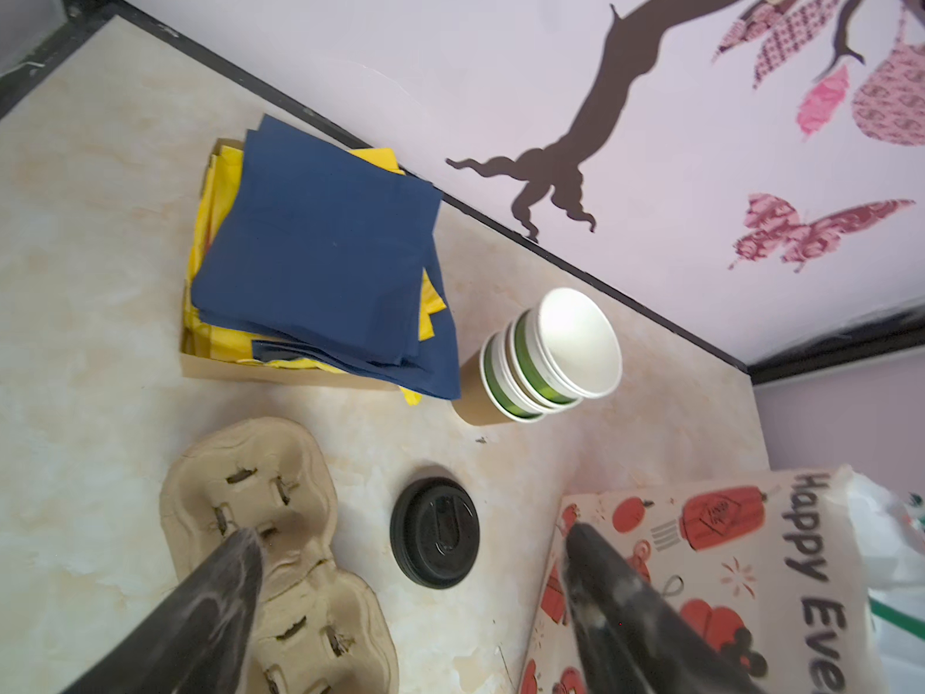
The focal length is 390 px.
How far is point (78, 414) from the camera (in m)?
0.300
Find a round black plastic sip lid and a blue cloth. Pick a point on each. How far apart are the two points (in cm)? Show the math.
Round black plastic sip lid: at (436, 530), depth ≈ 35.5 cm
Blue cloth: at (323, 245), depth ≈ 39.1 cm
Difference across the image ≈ 27.1 cm
Depth difference = 39.1 − 35.5 = 3.6 cm
Total distance = √(difference across the image² + depth difference²) = √(27.1² + 3.6²) = 27.3 cm
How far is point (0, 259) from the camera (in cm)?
31.3
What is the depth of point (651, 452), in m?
0.554
